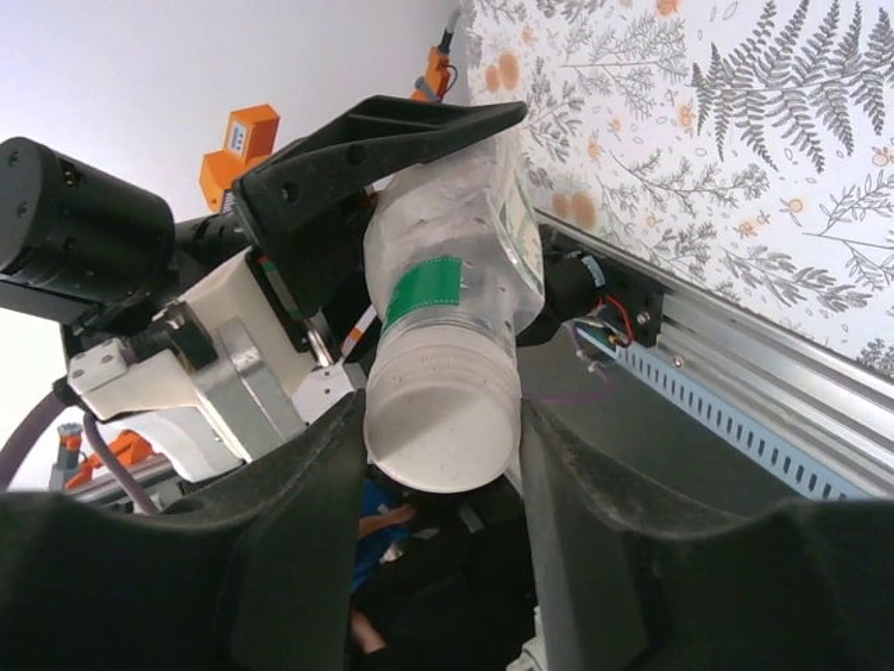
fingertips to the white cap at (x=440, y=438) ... 18mm
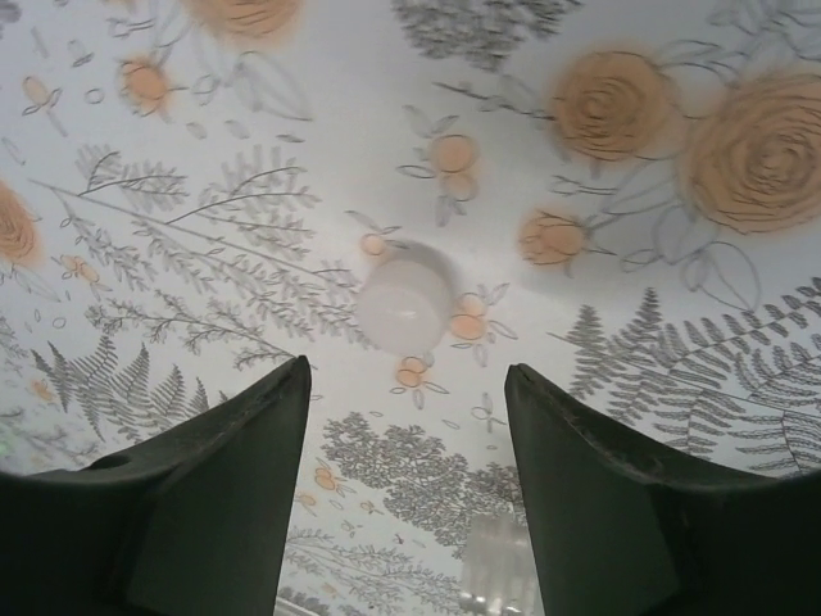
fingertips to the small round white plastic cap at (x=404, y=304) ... 36mm
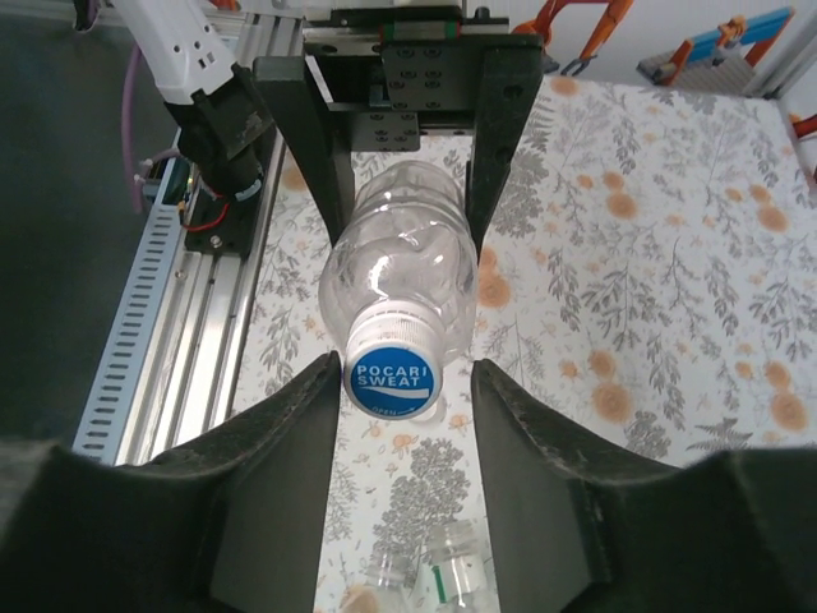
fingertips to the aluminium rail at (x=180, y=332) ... 427mm
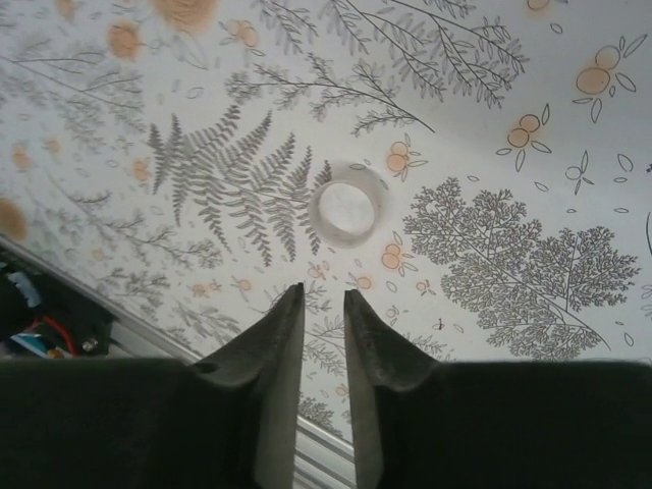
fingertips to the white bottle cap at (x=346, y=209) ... 99mm
